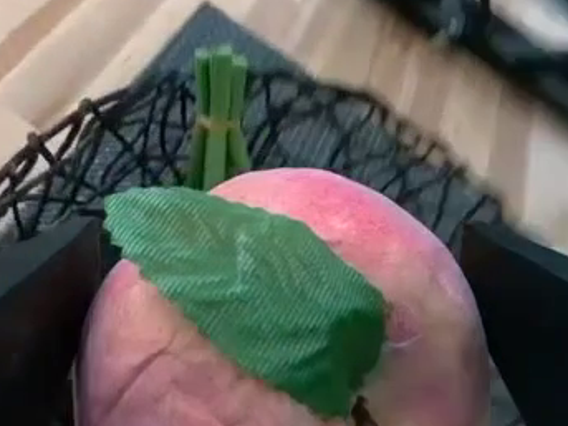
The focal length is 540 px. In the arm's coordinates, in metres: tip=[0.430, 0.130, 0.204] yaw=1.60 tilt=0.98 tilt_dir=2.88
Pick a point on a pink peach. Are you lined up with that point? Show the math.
Pink peach: pixel (270, 330)
Spot straight below the gripper: (289, 245)
Offset right in the image ≈ -0.017 m
Offset up in the image ≈ -0.024 m
Image right, in the arm's axes = (cos(yaw), sin(yaw)) = (cos(1.60), sin(1.60)) = (-0.029, 1.000)
Image up, in the arm's axes = (-sin(yaw), cos(yaw)) = (-1.000, -0.029)
Move = offset right × image right + offset up × image up = -0.017 × (-0.029, 1.000) + (-0.024) × (-1.000, -0.029) = (0.024, -0.016) m
Goal = tip + move = (0.430, 0.130) + (0.024, -0.016) = (0.454, 0.114) m
Distance to move = √(0.024² + (-0.016)²) = 0.029 m
Lined up (within 0.02 m)? 0.029 ≥ 0.02, so no
